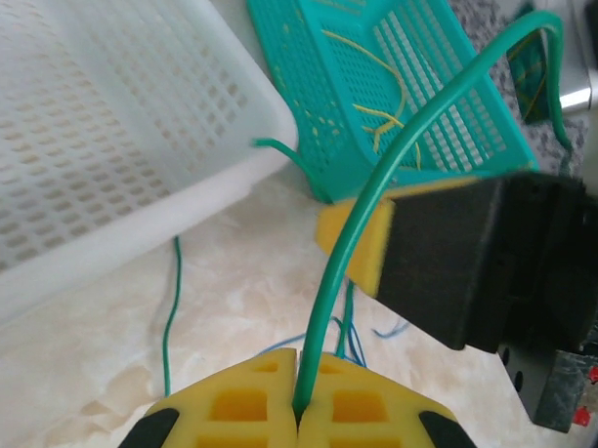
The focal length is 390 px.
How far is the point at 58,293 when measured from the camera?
0.452ft

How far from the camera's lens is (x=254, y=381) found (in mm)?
74

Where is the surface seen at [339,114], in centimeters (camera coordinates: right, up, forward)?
(3.0, 8.1, 28.6)

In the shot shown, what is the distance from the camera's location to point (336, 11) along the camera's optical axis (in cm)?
51.8

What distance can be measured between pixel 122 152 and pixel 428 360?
31.4cm

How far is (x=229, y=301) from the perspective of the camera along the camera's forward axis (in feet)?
0.914

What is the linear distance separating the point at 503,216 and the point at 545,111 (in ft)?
0.178

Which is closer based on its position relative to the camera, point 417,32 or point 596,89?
point 596,89

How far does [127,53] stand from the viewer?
280 millimetres

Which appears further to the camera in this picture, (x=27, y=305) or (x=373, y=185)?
(x=27, y=305)

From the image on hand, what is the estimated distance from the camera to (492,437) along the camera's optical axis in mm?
351

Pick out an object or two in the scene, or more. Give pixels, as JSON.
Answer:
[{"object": "thin green cable", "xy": [380, 178]}]

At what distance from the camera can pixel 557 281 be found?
0.113 meters

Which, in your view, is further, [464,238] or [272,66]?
[272,66]

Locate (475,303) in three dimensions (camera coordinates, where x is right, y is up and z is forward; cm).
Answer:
(5.9, -2.6, 12.7)

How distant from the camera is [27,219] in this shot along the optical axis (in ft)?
0.752

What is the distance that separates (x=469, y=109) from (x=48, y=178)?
42.7 cm

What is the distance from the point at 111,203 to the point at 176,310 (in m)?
0.085
